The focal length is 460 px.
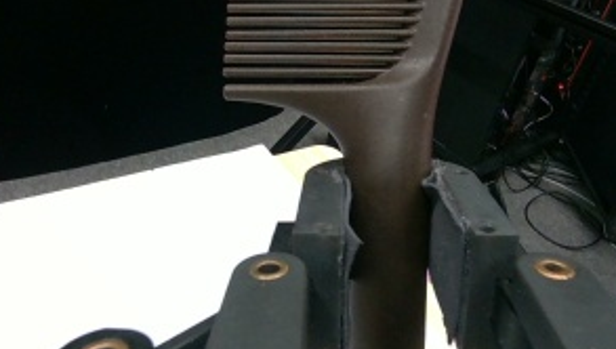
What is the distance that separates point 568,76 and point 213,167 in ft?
5.099

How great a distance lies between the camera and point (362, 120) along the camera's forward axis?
0.259ft

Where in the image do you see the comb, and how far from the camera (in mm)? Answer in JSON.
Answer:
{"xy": [366, 15], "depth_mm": 78}

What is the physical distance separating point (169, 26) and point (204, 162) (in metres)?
0.241

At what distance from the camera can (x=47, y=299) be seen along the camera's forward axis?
0.331m

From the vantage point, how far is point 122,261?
0.364 m

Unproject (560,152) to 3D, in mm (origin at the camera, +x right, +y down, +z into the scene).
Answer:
(999, -88, 1722)

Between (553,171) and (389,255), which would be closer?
(389,255)

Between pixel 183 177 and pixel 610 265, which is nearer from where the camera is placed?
pixel 183 177

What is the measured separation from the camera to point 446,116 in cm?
159.1

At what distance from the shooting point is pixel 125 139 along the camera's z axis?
0.664 m

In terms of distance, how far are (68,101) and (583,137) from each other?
156.7 cm

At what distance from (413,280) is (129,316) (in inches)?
11.33

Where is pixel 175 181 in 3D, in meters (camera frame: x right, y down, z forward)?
(-0.124, 0.007, 0.446)

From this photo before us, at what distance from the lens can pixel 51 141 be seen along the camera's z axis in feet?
1.991

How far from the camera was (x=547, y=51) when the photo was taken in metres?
1.501

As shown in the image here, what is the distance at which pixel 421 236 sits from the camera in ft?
0.287

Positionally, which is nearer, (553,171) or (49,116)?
(49,116)
